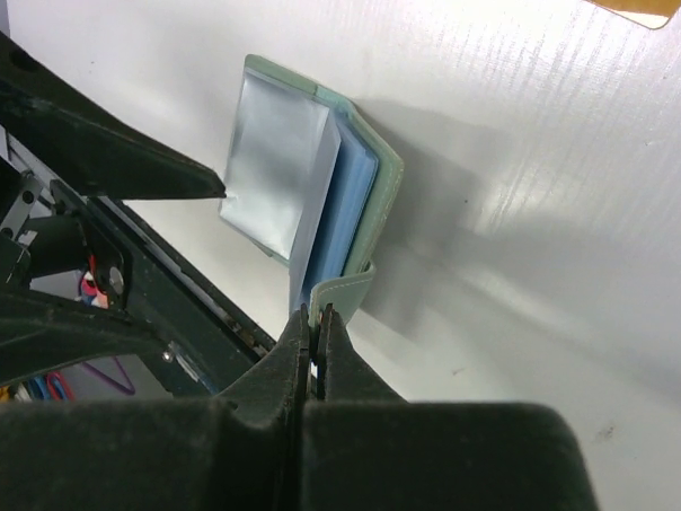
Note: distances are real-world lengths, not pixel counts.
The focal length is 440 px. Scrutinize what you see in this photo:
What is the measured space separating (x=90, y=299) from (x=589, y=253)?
55.4 cm

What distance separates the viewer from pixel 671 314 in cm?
14.5

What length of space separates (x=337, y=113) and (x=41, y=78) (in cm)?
12.0

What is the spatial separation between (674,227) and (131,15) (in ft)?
1.22

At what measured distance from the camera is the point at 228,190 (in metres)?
0.27

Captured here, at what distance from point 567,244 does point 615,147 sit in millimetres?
36

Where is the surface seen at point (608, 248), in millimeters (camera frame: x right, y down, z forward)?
(93, -2, 153)

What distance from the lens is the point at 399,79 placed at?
194mm

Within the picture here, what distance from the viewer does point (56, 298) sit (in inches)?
5.55

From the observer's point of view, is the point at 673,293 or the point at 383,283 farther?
the point at 383,283

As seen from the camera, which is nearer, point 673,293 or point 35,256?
point 673,293

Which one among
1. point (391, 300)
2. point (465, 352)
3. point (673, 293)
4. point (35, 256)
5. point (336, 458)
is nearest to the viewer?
point (336, 458)

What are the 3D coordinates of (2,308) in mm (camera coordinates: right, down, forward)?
(-101, 16, 130)

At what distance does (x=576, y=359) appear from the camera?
168mm

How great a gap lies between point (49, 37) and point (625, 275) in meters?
0.55

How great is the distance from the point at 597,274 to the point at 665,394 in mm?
46

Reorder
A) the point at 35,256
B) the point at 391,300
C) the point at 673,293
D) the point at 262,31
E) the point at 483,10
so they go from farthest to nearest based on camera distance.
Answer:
the point at 35,256 → the point at 262,31 → the point at 391,300 → the point at 483,10 → the point at 673,293

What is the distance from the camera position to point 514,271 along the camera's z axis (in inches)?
6.98

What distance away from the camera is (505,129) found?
168 millimetres

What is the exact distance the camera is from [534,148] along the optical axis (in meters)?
0.16

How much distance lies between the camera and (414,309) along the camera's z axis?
0.21m

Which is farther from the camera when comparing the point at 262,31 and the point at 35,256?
the point at 35,256

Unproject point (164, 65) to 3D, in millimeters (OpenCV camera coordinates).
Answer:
(-127, -137, 318)
